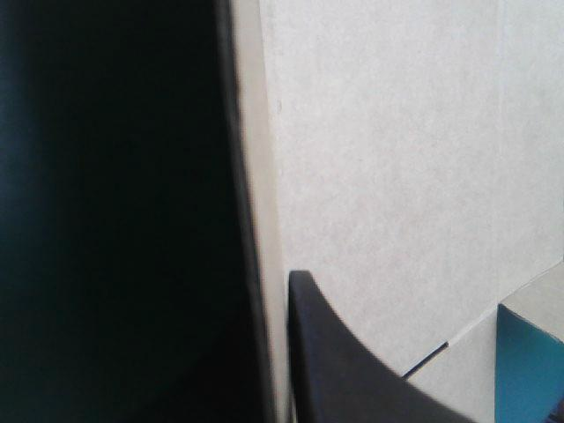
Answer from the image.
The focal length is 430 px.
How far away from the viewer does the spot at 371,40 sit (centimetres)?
19.0
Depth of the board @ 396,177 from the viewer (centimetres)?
21.2
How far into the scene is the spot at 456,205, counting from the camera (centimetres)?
24.7
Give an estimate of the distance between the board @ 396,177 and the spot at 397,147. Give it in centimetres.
1.5
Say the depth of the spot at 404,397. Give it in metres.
0.063
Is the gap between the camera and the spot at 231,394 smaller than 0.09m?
yep
